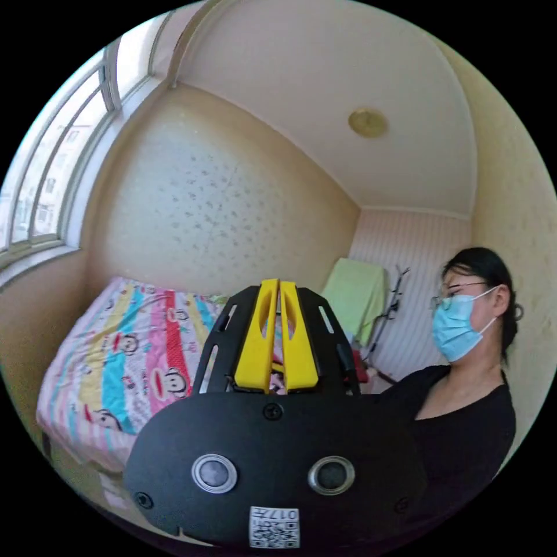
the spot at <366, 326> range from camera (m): 2.28
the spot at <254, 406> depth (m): 0.05
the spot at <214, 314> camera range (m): 1.45
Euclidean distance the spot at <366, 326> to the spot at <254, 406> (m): 2.67
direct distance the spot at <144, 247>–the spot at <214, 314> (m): 0.99
